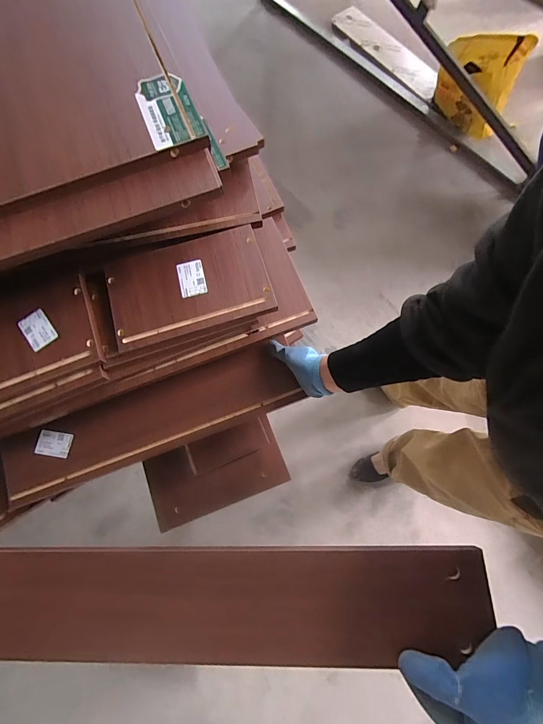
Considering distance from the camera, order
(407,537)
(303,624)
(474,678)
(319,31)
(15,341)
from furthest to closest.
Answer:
(319,31)
(407,537)
(15,341)
(303,624)
(474,678)

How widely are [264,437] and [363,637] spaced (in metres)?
0.42

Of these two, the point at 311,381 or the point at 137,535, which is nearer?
the point at 311,381

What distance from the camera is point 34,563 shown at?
352 millimetres

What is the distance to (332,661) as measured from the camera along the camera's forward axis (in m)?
0.31

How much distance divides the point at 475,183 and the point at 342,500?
1.61 meters

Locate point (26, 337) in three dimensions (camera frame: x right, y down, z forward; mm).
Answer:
(-377, -37, 507)

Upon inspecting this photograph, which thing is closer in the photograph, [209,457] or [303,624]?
[303,624]

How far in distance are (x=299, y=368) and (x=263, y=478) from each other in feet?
0.99

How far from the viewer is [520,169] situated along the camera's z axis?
1.57 m

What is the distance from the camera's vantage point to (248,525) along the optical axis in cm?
118.1

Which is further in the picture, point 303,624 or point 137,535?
point 137,535

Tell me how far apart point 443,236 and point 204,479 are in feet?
4.92

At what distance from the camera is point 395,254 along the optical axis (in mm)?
1498

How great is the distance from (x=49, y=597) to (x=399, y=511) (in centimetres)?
114.0

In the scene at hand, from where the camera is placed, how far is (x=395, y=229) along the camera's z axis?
5.048ft

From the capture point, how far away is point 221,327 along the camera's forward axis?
507mm

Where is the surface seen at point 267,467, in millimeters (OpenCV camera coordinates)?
(-9, 227, 712)

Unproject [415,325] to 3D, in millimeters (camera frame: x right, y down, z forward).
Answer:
(167, -42, 381)

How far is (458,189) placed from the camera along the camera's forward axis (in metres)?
1.60

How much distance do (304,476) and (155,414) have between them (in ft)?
2.58

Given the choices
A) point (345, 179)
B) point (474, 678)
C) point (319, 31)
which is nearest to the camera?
point (474, 678)

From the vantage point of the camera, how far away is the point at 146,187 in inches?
17.07
